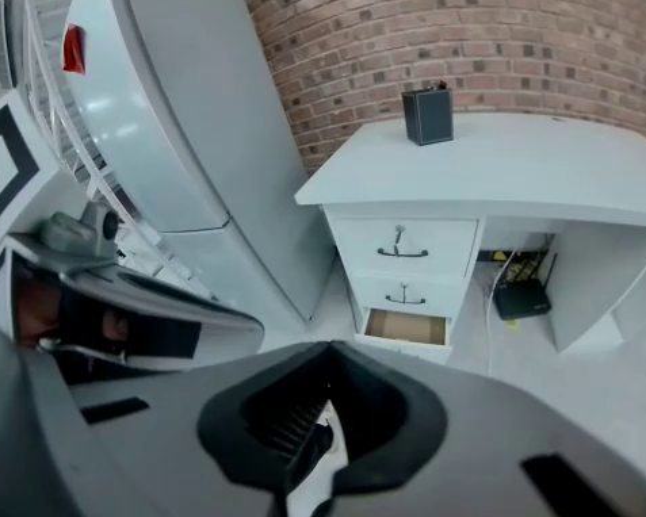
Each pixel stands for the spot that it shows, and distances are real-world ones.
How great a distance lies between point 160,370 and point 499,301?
1075 mm

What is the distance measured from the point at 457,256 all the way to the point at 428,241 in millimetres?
76

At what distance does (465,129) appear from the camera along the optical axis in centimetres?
41.6

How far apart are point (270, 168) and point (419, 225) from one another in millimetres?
553

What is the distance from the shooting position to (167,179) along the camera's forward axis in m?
0.45

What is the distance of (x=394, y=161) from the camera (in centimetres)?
37.7

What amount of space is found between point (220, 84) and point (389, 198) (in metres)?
0.58

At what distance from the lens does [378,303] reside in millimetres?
640

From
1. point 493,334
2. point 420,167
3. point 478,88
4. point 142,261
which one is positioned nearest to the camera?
point 420,167

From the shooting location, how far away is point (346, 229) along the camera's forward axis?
0.46 meters

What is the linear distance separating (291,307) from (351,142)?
67.3 cm

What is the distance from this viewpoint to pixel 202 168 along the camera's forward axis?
0.45m

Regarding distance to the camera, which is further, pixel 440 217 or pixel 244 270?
pixel 244 270

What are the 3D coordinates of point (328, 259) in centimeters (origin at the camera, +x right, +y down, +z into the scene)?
(3.1, 0.5, 117.1)

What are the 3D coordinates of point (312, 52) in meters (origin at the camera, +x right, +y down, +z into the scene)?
(-0.050, -0.773, 0.551)

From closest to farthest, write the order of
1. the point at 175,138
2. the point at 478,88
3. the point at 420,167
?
1. the point at 420,167
2. the point at 175,138
3. the point at 478,88

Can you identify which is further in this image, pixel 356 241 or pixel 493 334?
pixel 493 334

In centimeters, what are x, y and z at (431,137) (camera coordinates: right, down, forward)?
(24.2, -26.7, 37.3)

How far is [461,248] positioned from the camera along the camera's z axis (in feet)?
1.23

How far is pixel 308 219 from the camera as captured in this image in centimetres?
94.8

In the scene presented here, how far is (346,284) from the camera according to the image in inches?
44.12

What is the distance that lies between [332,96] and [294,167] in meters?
0.33
